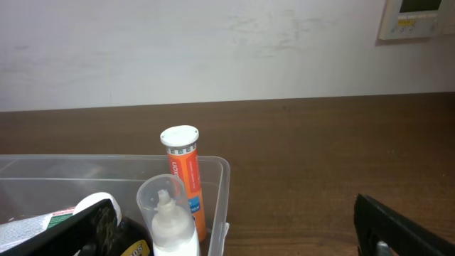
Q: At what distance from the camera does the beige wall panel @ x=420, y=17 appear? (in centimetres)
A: 50.1 centimeters.
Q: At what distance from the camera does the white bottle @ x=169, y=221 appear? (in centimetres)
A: 14.8 centimeters.
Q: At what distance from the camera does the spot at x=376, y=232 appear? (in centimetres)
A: 7.8 centimeters.
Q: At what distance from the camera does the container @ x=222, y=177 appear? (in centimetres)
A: 22.0 centimeters.
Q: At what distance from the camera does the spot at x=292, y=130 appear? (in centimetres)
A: 47.5 centimeters.
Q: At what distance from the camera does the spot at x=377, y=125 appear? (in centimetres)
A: 47.2 centimeters.
